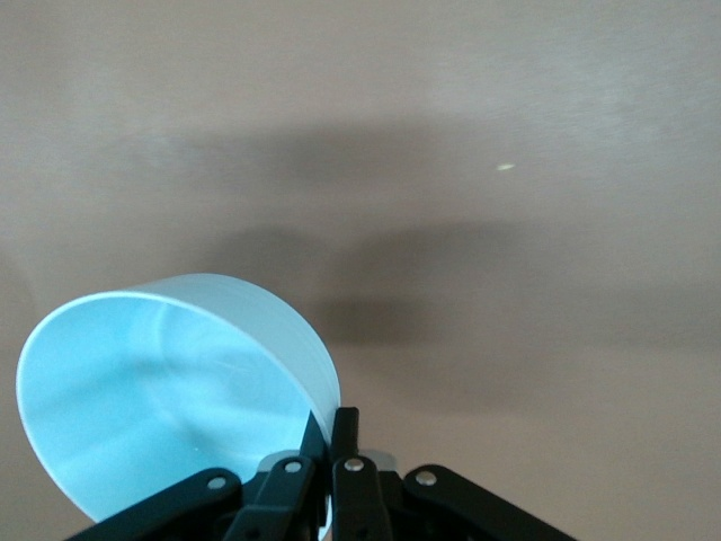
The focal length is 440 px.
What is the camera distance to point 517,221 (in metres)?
0.231

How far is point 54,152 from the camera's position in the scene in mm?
278

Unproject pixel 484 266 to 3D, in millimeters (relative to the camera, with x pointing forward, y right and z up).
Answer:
(242, 67, 3)

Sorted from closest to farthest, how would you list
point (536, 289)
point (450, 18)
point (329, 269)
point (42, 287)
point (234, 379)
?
point (234, 379) < point (450, 18) < point (536, 289) < point (329, 269) < point (42, 287)

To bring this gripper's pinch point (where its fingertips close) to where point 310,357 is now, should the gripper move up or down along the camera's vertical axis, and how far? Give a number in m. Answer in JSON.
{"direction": "up", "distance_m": 0.031}

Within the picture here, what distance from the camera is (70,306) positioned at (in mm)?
136

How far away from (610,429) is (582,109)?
0.179m

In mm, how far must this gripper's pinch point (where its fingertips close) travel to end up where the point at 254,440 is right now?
48

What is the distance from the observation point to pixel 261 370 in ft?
0.589

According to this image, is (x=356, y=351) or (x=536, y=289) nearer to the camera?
(x=536, y=289)

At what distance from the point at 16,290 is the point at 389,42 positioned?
31.2cm

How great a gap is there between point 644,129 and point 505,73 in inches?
2.82

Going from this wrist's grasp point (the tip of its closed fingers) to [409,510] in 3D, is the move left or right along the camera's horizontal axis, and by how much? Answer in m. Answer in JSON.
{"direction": "right", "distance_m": 0.022}

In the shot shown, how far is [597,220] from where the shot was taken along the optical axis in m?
0.223

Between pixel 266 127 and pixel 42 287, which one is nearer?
pixel 266 127

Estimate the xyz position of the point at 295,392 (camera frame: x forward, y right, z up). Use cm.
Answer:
(18.1, -2.8, -5.0)

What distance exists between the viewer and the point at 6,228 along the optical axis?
11.91 inches

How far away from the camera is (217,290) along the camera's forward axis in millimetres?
141

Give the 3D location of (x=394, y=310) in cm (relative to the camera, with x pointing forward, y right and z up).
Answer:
(26.0, 1.9, -2.3)

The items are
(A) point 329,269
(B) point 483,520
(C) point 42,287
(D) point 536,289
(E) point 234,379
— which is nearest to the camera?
(B) point 483,520

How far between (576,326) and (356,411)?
148 mm

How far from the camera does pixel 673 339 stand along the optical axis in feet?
0.756

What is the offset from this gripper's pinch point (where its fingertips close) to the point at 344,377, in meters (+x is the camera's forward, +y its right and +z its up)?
(0.116, -0.001, -0.007)

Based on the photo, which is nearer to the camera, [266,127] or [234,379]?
[234,379]

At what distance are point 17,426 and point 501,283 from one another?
392mm

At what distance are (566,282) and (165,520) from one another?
213 mm

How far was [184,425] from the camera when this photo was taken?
189mm
